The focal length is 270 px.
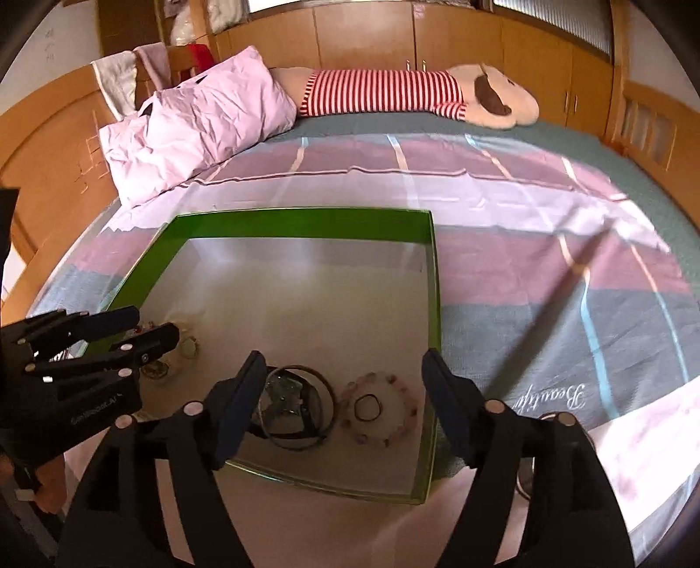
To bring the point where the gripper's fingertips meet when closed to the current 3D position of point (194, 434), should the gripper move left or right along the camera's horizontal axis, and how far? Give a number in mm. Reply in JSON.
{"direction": "left", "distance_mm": 45}

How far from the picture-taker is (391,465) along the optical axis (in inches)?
5.93

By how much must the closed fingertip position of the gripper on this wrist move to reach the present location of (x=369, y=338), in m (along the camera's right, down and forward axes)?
(0.019, 0.009, 0.093)

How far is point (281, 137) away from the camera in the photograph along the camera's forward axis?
656 millimetres

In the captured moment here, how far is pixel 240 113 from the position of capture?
0.549 metres

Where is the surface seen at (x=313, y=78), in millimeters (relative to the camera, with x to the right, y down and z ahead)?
(-108, -705, 717)

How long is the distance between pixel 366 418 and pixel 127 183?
2.279 ft

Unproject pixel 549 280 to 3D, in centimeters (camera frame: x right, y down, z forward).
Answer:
(22.7, -0.5, 23.8)

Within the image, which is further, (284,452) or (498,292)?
(498,292)

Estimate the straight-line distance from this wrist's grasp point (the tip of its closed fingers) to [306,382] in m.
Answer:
0.064

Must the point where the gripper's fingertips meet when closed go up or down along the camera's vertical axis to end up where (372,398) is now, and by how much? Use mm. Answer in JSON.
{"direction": "down", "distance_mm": 48}

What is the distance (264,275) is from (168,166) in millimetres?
469

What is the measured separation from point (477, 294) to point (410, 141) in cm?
41.4

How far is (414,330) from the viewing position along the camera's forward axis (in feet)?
0.727

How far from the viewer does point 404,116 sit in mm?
707

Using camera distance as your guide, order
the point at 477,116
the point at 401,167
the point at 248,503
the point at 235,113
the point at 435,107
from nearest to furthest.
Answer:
1. the point at 248,503
2. the point at 401,167
3. the point at 235,113
4. the point at 477,116
5. the point at 435,107

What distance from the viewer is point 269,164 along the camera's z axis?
509 mm

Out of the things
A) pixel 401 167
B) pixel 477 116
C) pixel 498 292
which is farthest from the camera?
pixel 477 116

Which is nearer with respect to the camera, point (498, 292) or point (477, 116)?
point (498, 292)

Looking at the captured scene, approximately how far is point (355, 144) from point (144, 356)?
1.819 ft

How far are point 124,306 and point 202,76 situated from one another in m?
0.742

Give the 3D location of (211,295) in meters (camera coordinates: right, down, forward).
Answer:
(-0.150, 0.011, 0.274)

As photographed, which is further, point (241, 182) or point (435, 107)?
point (435, 107)

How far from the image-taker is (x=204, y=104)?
0.514 meters

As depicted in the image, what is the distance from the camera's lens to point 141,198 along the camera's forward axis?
1.571 feet

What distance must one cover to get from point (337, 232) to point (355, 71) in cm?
84.4

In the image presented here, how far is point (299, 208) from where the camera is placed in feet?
0.765
